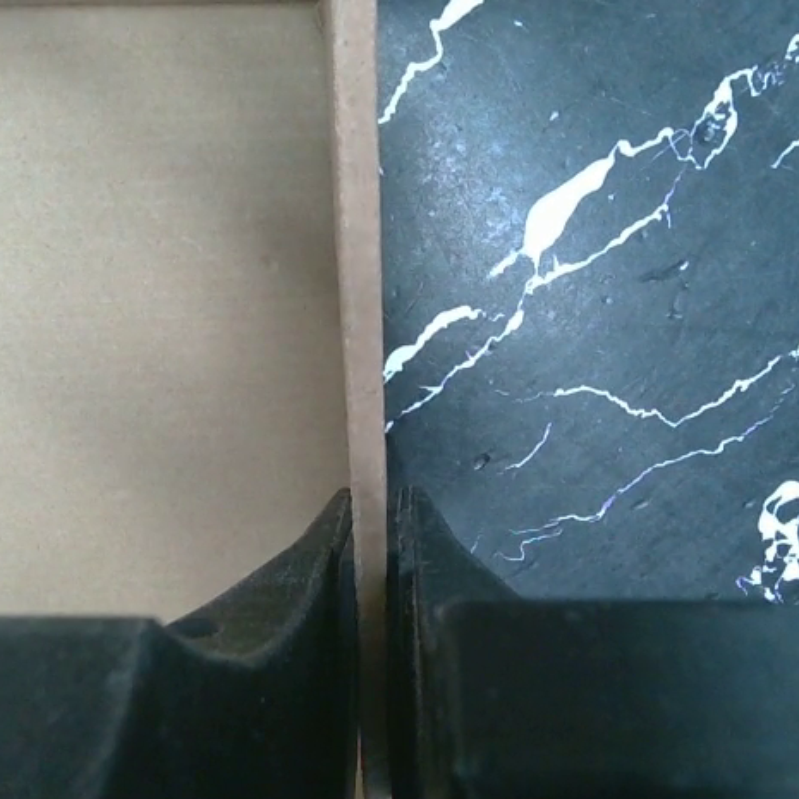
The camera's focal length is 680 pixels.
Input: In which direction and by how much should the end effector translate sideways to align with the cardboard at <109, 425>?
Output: Left by 5.9 cm
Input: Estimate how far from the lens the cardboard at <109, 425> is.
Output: Approximately 14.8 cm
